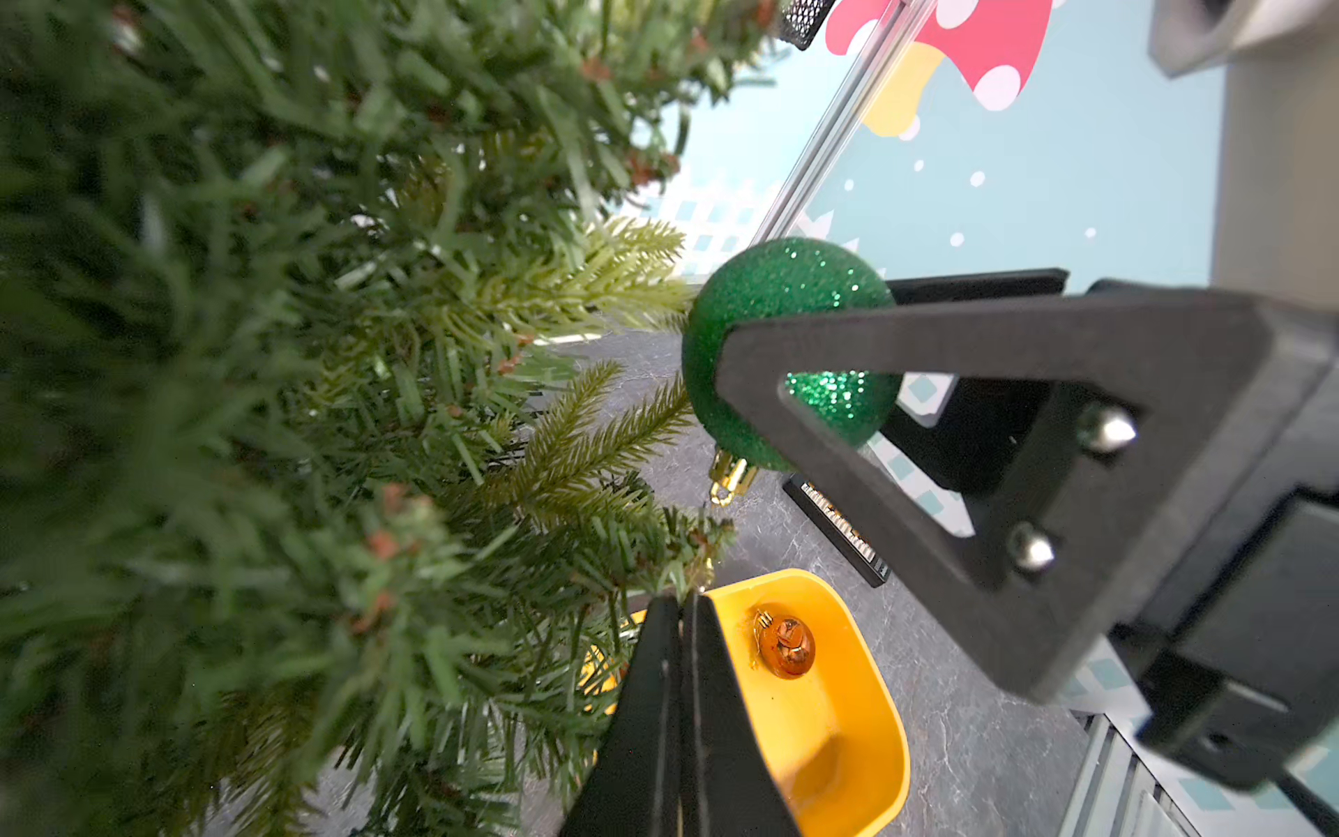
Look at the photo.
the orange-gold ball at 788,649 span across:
48 mm
